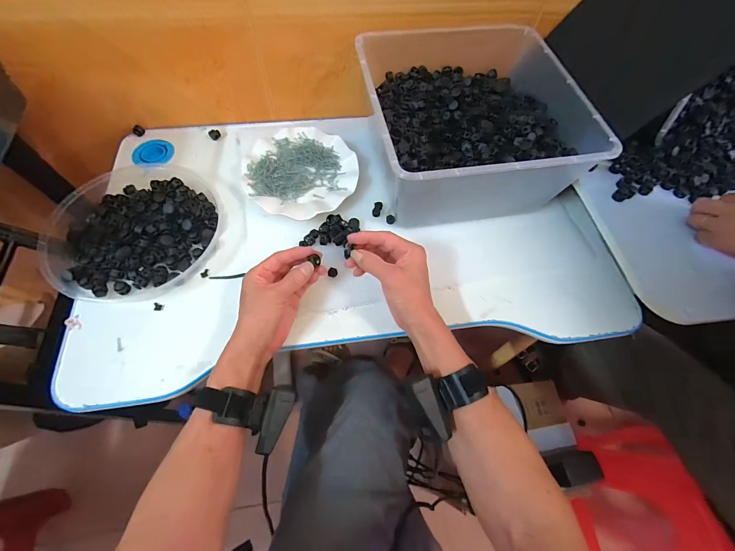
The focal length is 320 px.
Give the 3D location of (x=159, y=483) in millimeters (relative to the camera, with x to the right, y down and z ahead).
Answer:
(-186, 186, 285)

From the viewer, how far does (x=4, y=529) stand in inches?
29.33

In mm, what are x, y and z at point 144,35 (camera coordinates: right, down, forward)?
(-337, -362, 478)

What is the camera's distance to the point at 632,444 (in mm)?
898

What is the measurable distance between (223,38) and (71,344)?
48.7 centimetres

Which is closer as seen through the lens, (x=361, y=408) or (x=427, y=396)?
(x=427, y=396)

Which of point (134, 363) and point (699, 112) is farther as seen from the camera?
point (699, 112)

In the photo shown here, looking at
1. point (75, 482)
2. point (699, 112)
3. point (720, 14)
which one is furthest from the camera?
point (75, 482)

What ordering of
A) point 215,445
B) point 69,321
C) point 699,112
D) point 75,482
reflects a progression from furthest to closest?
point 75,482, point 699,112, point 69,321, point 215,445

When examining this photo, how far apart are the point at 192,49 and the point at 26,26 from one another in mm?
219

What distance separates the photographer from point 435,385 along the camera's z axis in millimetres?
349

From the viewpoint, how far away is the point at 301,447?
47.4cm

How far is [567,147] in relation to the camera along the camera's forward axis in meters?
0.474

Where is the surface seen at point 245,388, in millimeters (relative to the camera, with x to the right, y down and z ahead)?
(-135, 123, 349)

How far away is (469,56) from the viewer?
545 mm

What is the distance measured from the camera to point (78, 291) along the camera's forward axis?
42.6 centimetres

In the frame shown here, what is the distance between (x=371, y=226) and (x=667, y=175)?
46.5cm

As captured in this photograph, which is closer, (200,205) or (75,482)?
(200,205)

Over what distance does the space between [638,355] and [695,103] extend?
1.393 ft

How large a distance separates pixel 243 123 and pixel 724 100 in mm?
798

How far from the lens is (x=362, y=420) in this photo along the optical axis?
0.409 metres

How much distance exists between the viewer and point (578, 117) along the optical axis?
0.454 meters

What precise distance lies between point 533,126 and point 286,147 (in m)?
0.393
